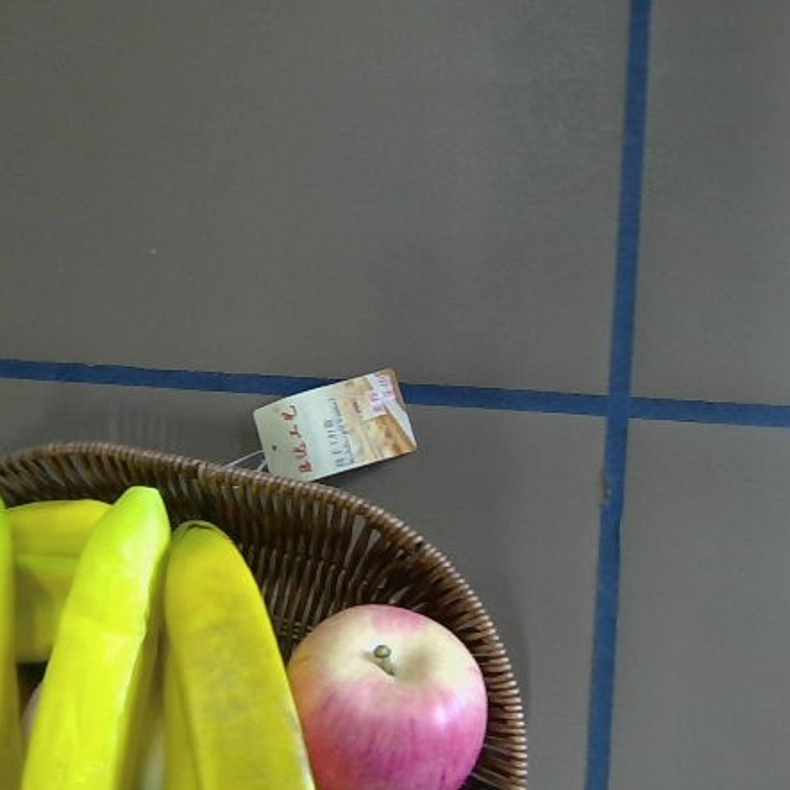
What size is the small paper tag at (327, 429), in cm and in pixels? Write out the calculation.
Physical span ≈ 7.1 cm
Edges: (264, 449), (404, 407)
Span in the image = √((404 − 264)² + (449 − 407)²) = 146 px
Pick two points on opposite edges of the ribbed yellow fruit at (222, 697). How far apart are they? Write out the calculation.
Physical span ≈ 3.6 cm
Edges: (182, 708), (286, 682)
Span in the image = √((286 − 182)² + (708 − 682)²) = 107 px
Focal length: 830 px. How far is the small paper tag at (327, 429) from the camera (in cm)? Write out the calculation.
Depth = focal length × physical span ÷ span in the image = 830 × 7.1 ÷ 146 = 40.4 cm
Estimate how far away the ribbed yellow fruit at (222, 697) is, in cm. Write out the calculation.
Depth = focal length × physical span ÷ span in the image = 830 × 3.6 ÷ 107 = 27.9 cm
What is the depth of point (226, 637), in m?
0.299
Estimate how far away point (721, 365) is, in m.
0.384
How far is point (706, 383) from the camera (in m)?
0.384
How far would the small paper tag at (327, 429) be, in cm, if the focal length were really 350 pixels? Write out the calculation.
Depth = focal length × physical span ÷ span in the image = 350 × 7.1 ÷ 146 = 17.0 cm
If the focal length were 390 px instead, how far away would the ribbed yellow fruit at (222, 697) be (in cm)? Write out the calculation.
Depth = focal length × physical span ÷ span in the image = 390 × 3.6 ÷ 107 = 13.1 cm
